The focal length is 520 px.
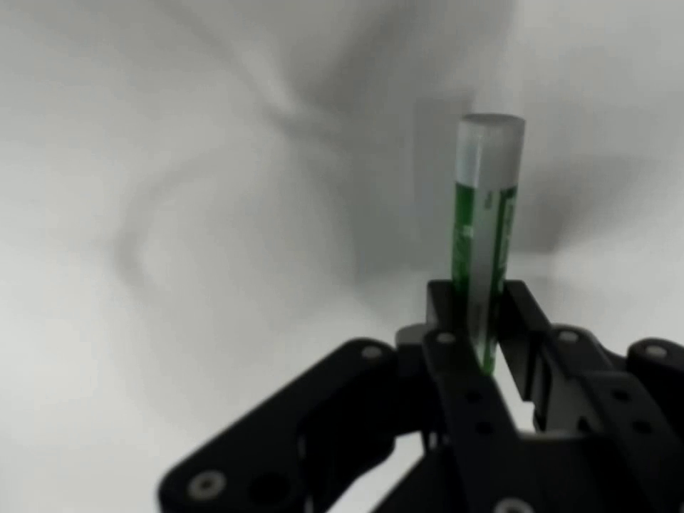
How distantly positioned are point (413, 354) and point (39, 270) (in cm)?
16.7

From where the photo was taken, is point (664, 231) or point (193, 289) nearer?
point (664, 231)

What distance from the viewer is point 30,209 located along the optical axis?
20.7 cm

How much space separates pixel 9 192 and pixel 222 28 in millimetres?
104

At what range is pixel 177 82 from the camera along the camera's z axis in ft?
0.59

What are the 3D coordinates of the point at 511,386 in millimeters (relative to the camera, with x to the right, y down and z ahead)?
(62, 48, 188)

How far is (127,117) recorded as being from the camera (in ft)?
0.61

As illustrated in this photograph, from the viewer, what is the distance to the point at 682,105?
16.6 cm

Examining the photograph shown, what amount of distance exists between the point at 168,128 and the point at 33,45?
0.05 metres

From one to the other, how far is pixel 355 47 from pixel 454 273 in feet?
0.26

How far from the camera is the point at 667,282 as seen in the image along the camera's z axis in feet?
0.64

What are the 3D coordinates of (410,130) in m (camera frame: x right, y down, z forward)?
(0.024, -0.043, 0.179)

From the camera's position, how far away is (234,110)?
18.2cm

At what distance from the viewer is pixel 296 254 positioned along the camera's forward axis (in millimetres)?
205

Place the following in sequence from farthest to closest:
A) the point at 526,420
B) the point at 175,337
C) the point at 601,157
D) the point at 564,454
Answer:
the point at 175,337 > the point at 526,420 > the point at 601,157 > the point at 564,454

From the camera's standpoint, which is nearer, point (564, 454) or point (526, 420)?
point (564, 454)

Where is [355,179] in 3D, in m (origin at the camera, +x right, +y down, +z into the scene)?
(0.005, -0.028, 0.189)

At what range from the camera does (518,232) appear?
7.56 inches

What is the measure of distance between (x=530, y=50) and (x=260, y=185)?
10.3 cm

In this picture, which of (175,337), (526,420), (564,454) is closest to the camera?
(564,454)

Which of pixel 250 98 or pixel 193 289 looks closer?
pixel 250 98

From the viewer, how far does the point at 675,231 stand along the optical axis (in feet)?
0.61

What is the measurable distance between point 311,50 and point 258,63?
0.059 ft
